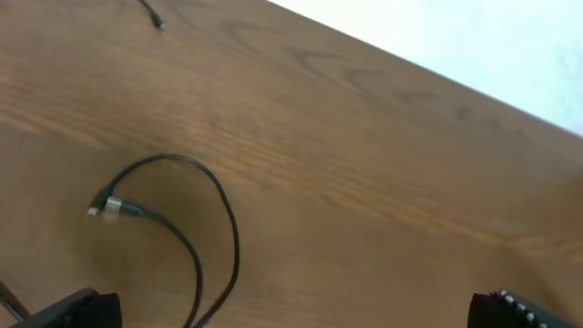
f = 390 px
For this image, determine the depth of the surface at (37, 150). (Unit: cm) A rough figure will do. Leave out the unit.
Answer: 37
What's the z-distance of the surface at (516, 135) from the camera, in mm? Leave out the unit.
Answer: 764
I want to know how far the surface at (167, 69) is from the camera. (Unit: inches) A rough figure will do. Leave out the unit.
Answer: 19
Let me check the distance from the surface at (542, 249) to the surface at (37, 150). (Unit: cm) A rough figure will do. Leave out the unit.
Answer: 71
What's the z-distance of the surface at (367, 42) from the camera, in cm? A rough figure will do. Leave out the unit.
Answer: 70
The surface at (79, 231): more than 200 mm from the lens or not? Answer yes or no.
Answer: Yes.
